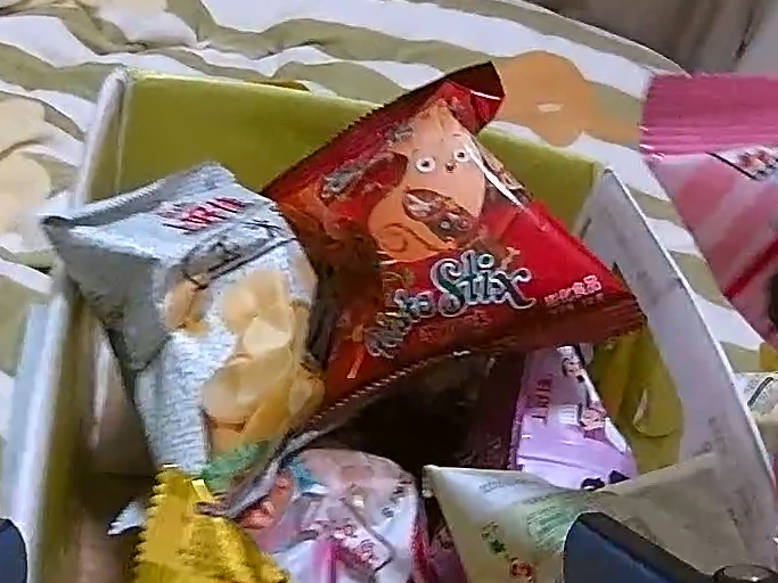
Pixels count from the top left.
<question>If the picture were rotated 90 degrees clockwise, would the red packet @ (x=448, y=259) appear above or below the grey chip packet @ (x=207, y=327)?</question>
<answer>below</answer>
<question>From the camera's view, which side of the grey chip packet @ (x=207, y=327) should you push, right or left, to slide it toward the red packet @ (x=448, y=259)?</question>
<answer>left</answer>
